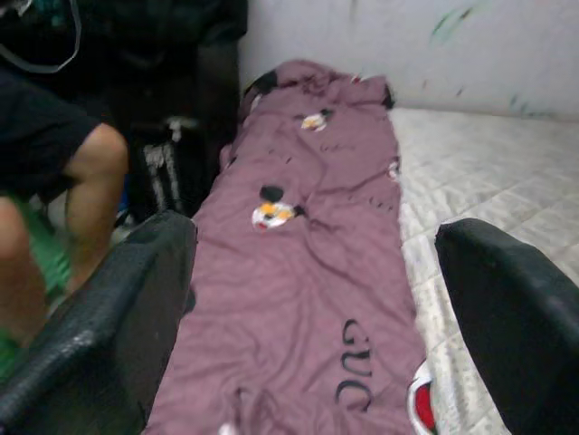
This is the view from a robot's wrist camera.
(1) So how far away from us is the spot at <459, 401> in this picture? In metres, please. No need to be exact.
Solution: 0.46 metres
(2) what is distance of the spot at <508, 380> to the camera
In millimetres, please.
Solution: 72 millimetres
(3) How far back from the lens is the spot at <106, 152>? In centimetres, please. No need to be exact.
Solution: 86 centimetres
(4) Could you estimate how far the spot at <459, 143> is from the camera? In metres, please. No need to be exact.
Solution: 1.08 metres
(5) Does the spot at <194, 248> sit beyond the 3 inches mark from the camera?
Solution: yes
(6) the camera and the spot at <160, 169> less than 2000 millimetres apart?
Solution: yes
